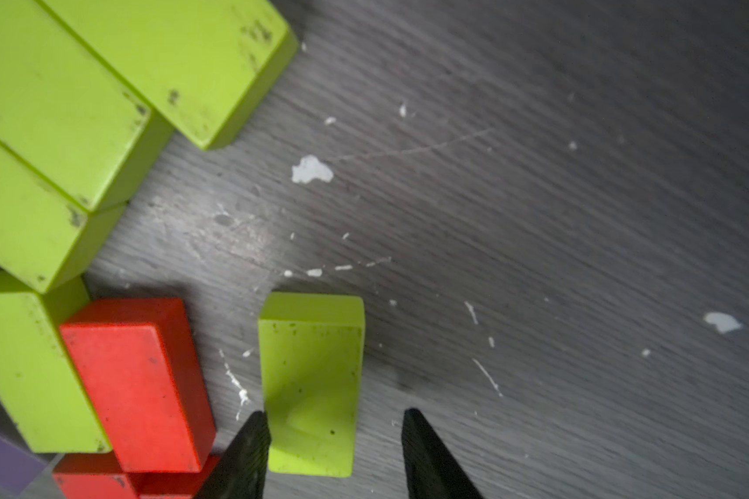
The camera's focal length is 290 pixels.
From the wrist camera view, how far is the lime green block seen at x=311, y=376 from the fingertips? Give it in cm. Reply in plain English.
The distance from the fingertips to the lime green block seen at x=311, y=376 is 2.2 centimetres.
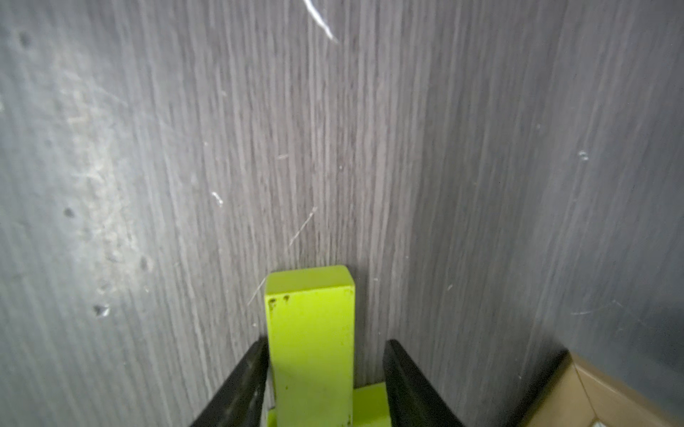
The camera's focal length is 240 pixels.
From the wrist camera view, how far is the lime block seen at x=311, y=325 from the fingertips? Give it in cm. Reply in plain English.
The distance from the fingertips to the lime block seen at x=311, y=325 is 2.8 centimetres.
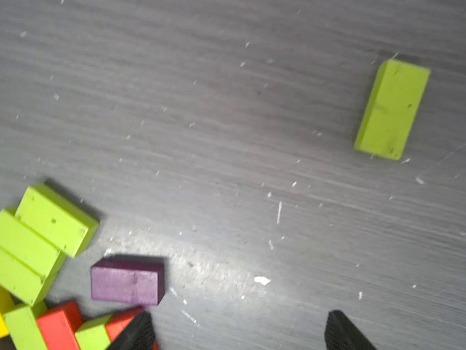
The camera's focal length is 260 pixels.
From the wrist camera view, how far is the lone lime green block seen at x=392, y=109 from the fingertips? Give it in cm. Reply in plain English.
The distance from the fingertips to the lone lime green block seen at x=392, y=109 is 15.8 centimetres.
